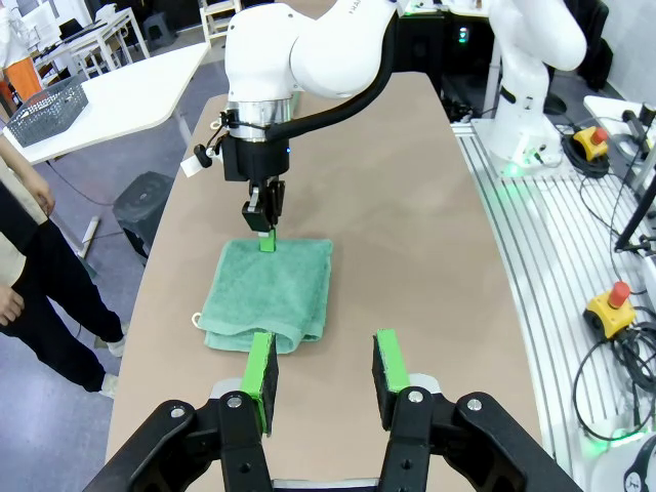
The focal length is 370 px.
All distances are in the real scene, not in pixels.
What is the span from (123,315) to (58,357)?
702 millimetres

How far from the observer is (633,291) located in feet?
1.943

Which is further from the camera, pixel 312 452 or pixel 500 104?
pixel 500 104

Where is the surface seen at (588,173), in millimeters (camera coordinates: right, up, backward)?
(686, 212, -780)

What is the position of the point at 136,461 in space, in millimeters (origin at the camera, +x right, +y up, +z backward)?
(-47, -52, -75)

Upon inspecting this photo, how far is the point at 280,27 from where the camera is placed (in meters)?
0.385

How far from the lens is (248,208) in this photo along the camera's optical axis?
48.9cm

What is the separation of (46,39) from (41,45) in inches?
3.42

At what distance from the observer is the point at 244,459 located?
3.16 inches

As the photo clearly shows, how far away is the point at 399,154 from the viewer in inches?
27.30

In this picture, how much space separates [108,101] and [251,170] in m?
0.995

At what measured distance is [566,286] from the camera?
62.8cm

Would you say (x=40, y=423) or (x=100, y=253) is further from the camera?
(x=100, y=253)

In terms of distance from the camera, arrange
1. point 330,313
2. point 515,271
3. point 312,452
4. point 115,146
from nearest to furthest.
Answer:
point 312,452 < point 330,313 < point 515,271 < point 115,146

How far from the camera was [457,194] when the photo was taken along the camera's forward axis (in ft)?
2.020

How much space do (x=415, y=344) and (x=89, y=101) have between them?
1386 mm

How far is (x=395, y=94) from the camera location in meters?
0.825

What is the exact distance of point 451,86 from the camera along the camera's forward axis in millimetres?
2296

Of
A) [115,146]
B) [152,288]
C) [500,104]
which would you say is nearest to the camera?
[152,288]

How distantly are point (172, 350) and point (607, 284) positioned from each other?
823mm

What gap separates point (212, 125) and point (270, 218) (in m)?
0.453

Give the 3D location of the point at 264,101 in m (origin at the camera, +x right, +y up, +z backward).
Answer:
(-0.074, 0.189, -0.428)

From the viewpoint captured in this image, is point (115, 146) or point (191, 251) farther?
point (115, 146)
